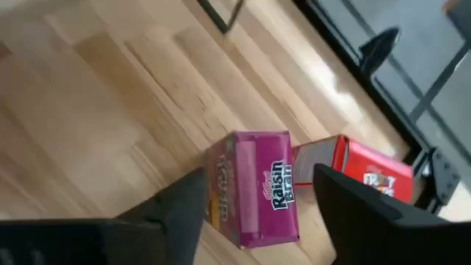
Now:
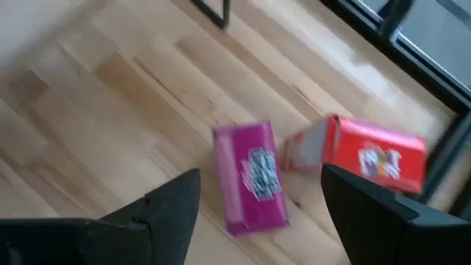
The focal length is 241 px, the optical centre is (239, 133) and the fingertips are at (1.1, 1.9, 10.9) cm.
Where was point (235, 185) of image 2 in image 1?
[254, 192]
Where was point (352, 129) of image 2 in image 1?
[359, 152]
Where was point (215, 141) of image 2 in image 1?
[235, 145]
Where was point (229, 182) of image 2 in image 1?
[247, 189]
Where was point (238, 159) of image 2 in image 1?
[258, 166]
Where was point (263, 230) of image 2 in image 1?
[271, 243]
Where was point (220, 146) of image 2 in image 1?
[241, 151]
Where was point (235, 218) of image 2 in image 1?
[250, 228]
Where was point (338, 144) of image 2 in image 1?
[346, 164]
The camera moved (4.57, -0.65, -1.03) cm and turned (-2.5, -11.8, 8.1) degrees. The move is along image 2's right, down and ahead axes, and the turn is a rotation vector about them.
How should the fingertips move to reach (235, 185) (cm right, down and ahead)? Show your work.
In image 1: (254, 192)
Lens distortion: small
With the camera's turn undone = (254, 192) rotated by (2.5, 11.8, -8.1) degrees = (312, 177)
Parallax in x = 312 − 235 = 77 px
Pixels from centre = 312 − 239 = 73 px
Depth = (focal length × move right − pixels from centre × move ahead) / parallax = (241 × 4.57 − 73 × (-1.03)) / 77 = (1101.37 − (-75.19)) / 77 = 1176.56 / 77 = 15.3 cm
Right of the camera = (x − centre x) × depth / focal length = (235 − 239) × 15.3 / 241 = -0.3 cm
Down from the camera = (y − centre y) × depth / focal length = (185 − 133) × 15.3 / 241 = 3.3 cm
From the fingertips = (right, down, depth) − fingertips = (-0.3, 3.3, 15.3) − (1.1, 1.9, 10.9) = (-1.4, 1.4, 4.4) cm
Is that point where the fingertips would close? no
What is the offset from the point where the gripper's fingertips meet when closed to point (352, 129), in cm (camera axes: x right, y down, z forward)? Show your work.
In image 1: (359, 152)
Lens distortion: small
With the camera's turn undone = (359, 152) rotated by (2.5, 11.8, -8.1) degrees = (430, 120)
Parallax in x = 430 − 352 = 78 px
Pixels from centre = 430 − 239 = 191 px
Depth = (focal length × move right − pixels from centre × move ahead) / parallax = (241 × 4.57 − 191 × (-1.03)) / 78 = (1101.37 − (-196.73)) / 78 = 1298.1 / 78 = 16.6 cm
Right of the camera = (x − centre x) × depth / focal length = (352 − 239) × 16.6 / 241 = 7.8 cm
Down from the camera = (y − centre y) × depth / focal length = (129 − 133) × 16.6 / 241 = -0.3 cm
From the fingertips = (right, down, depth) − fingertips = (7.8, -0.3, 16.6) − (1.1, 1.9, 10.9) = (6.7, -2.2, 5.7) cm
Is that point where the fingertips would close? no
